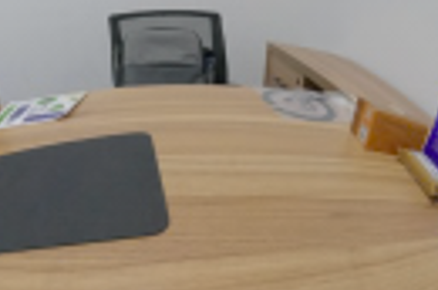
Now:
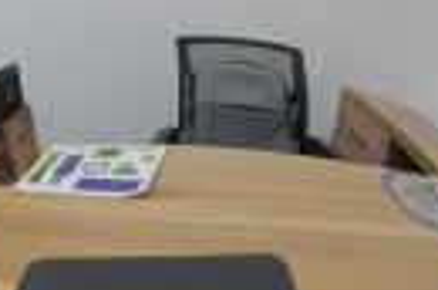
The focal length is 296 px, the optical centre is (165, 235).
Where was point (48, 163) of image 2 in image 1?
[6, 113]
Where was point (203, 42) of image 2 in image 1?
[131, 16]
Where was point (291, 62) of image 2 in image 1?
[210, 24]
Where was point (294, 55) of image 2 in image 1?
[213, 18]
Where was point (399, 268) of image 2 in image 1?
[253, 136]
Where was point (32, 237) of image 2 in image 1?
out of view
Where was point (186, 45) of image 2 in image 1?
[117, 21]
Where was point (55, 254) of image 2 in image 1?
[7, 153]
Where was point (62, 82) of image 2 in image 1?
[18, 67]
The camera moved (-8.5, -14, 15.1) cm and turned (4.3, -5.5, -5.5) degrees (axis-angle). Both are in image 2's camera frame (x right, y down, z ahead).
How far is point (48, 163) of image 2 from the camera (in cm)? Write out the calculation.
Same point in image 1: (6, 113)
Lens distortion: too large to triangulate
Depth by eye: about 43.6 cm
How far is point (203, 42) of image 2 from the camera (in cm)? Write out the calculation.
Same point in image 1: (131, 16)
Lens distortion: too large to triangulate
Depth by eye: about 78.1 cm
